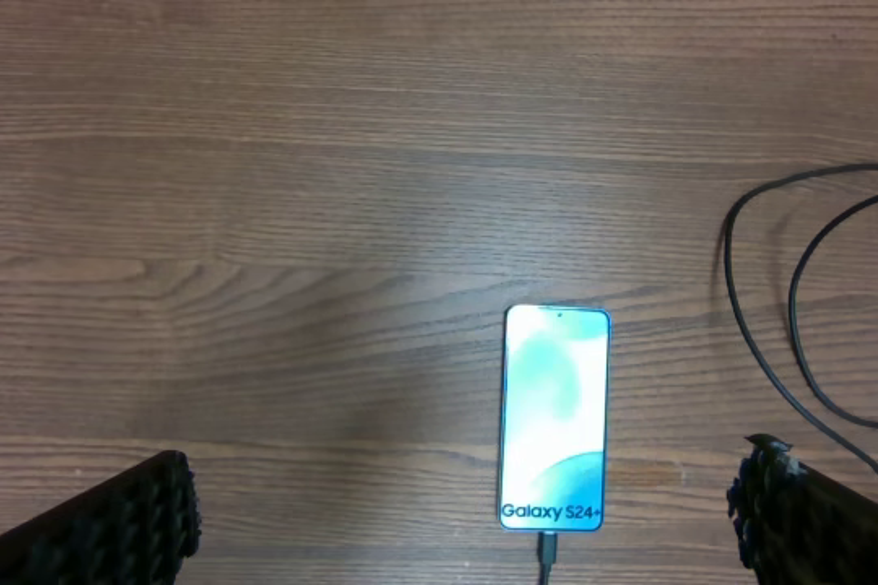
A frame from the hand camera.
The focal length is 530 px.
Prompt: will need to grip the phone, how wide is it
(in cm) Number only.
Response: 7.3

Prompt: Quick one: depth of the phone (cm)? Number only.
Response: 37.5

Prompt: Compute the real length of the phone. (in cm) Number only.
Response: 15.7

